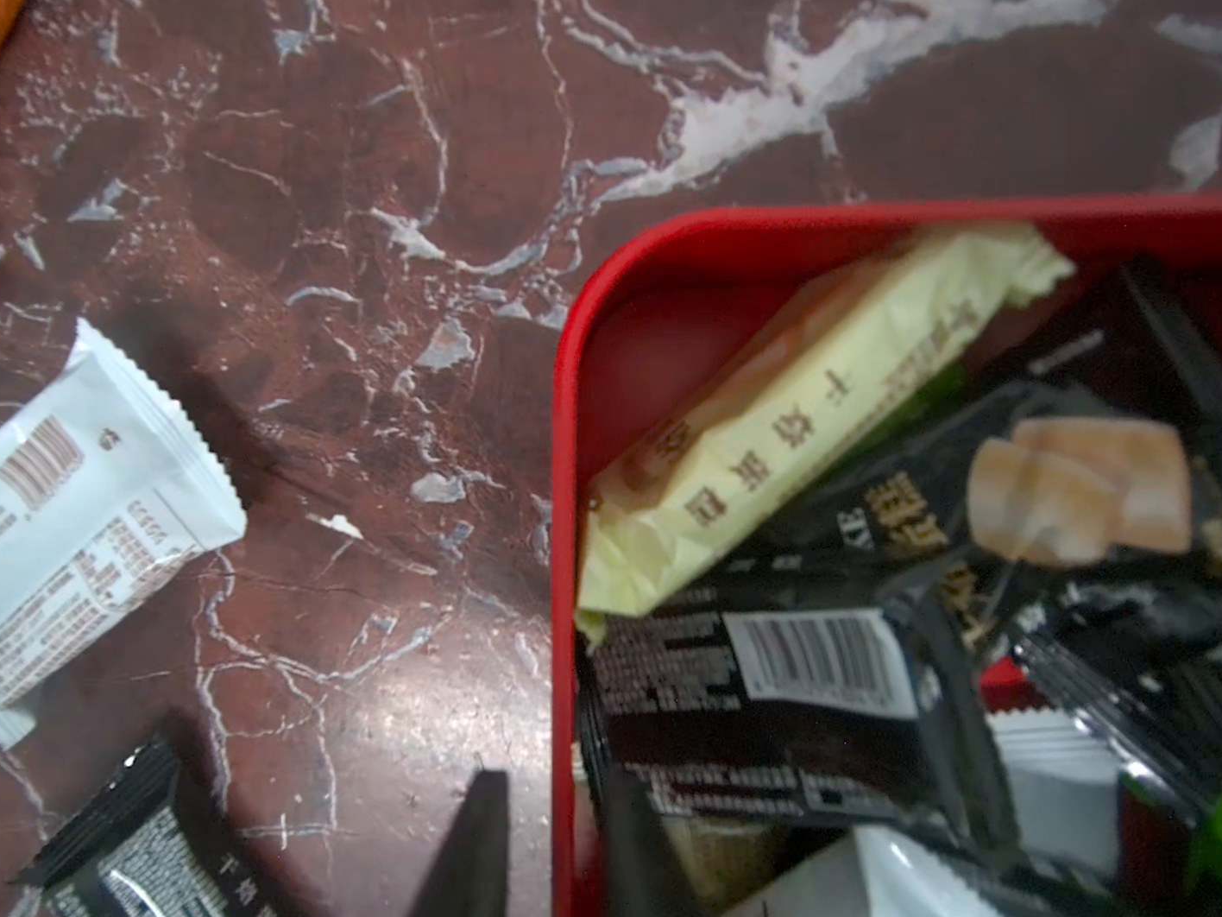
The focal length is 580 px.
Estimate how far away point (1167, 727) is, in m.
0.110
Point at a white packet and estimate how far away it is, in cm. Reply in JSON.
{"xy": [92, 494], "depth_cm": 13.2}
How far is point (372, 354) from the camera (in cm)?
14.1
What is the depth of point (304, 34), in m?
0.135
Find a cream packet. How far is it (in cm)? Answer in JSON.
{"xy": [886, 318], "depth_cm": 8.0}
